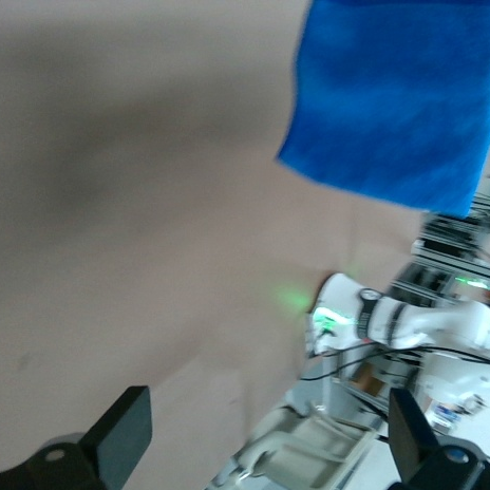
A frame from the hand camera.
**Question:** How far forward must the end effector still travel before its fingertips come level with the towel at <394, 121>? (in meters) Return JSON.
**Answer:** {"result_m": 0.184}

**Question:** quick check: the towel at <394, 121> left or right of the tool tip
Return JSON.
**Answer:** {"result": "right"}

